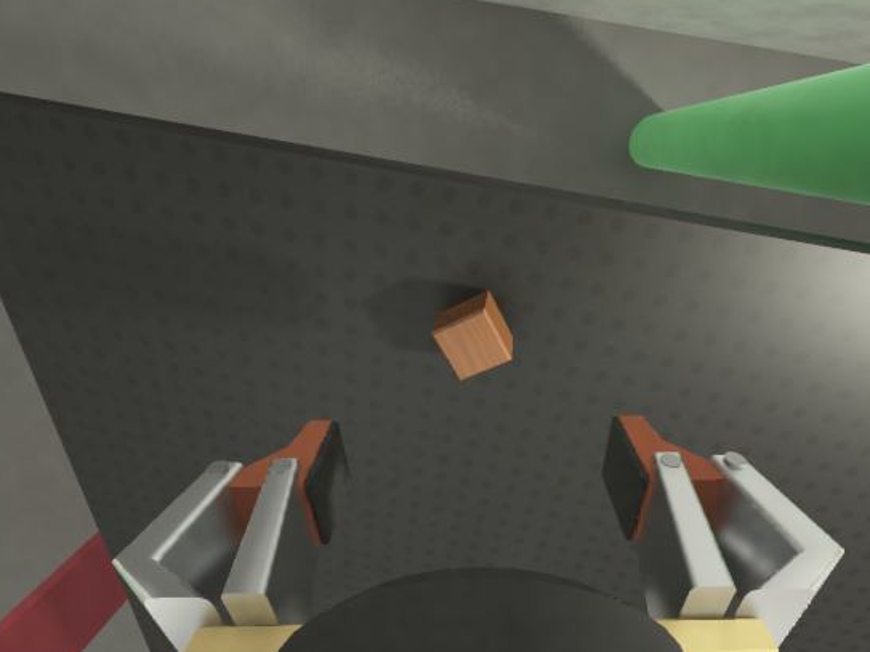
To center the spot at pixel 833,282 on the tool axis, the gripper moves 14.9cm right and 2.6cm up.
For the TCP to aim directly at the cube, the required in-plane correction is 0.0cm left and 0.7cm up.
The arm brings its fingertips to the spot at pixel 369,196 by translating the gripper 4.4cm left, 5.7cm up and 9.3cm forward.
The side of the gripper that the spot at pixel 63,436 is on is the left.
